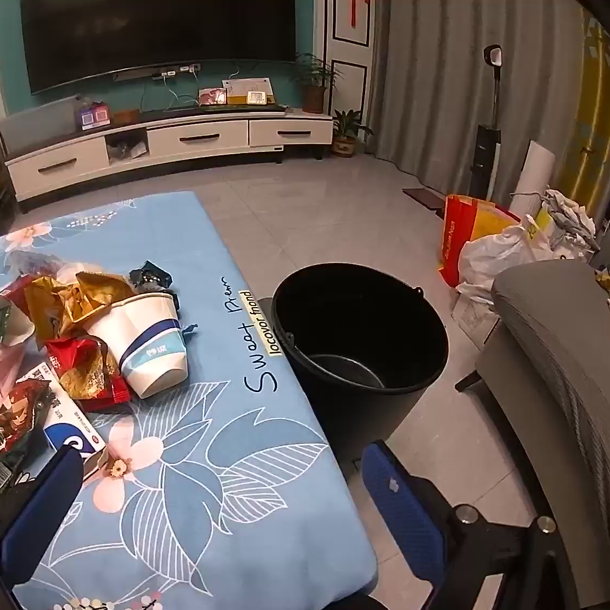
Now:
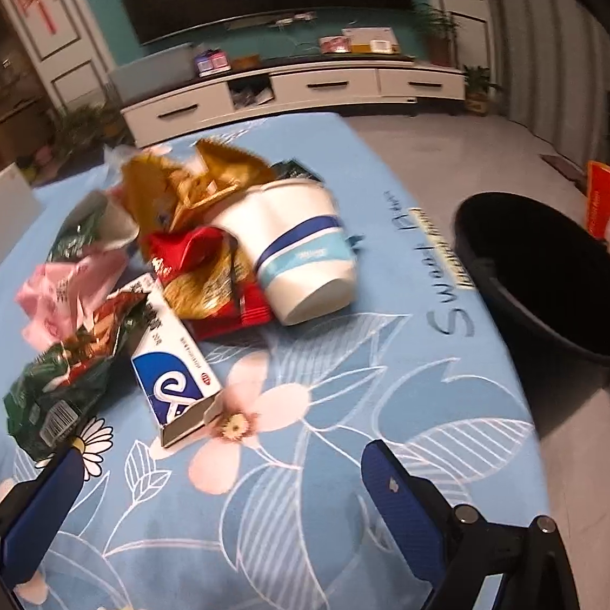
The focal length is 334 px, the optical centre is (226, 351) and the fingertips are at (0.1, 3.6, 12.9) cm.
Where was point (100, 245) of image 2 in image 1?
[7, 341]
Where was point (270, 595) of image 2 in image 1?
[161, 571]
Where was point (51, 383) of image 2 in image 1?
out of view
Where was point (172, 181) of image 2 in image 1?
[60, 297]
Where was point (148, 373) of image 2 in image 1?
[57, 438]
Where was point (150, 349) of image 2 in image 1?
[55, 421]
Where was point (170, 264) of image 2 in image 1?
[63, 363]
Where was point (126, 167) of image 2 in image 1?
[25, 289]
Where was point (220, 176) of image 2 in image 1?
[94, 297]
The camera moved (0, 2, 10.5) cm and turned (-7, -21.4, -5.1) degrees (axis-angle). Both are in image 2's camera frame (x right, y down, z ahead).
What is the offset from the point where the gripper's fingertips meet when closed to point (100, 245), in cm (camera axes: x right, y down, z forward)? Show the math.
In image 1: (7, 341)
Lens distortion: too large to triangulate
Depth ≈ 24.4 cm
Right of the camera ≈ -10.1 cm
Down from the camera ≈ -8.4 cm
Offset = (right, down, depth) - fingertips = (-10.1, -8.4, 24.4) - (0.1, 3.6, 12.9) = (-10.2, -12.0, 11.5) cm
Between the fingers? no
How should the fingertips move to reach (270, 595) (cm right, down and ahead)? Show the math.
In image 1: (161, 571)
Lens distortion: significant, but it mostly cancels in the depth
Without the rotation = (161, 571) rotated by (7, 21.4, 5.1) degrees = (271, 514)
Parallax in y = 514 - 595 = -81 px
Pixels from centre = 514 - 351 = 163 px
Depth = (focal length · move down - pixels from centre · move ahead) / parallax = (334 · 2 - 163 · 10.5) / (-81) = (668 - 1711.5) / (-81) = -1043.5 / (-81) = 12.9 cm
Right of the camera ≈ 2.1 cm
Down from the camera ≈ 11.9 cm
Offset = (right, down, depth) - fingertips = (2.1, 11.9, 12.9) - (0.1, 3.6, 12.9) = (2.0, 8.3, 0.0) cm
Between the fingers? no
